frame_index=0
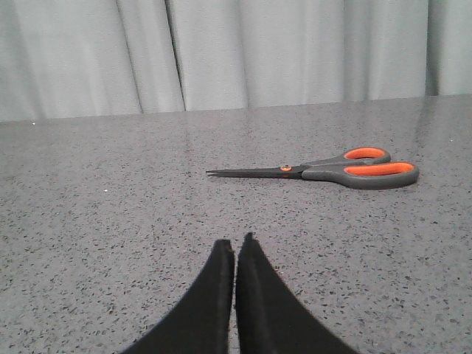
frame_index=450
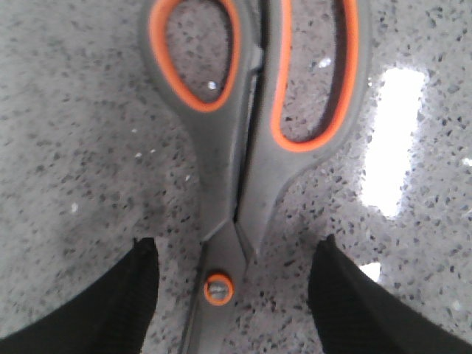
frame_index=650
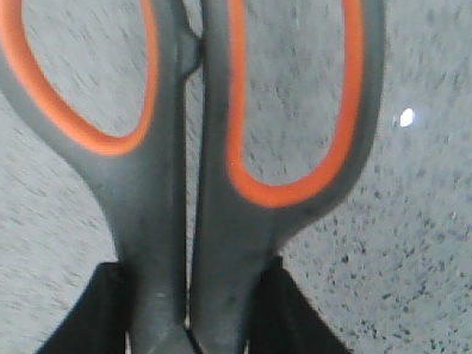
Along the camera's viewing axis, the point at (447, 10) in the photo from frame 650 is 23.3cm out.
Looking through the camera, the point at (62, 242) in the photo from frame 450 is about 14.0cm away.
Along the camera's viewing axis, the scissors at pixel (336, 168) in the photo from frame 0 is 35.1cm out.
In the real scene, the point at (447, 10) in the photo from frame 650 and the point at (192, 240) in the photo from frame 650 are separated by 16.1cm, point to point.
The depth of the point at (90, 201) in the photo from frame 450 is 13.7cm.
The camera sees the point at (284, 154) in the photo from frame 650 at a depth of 26.3cm.
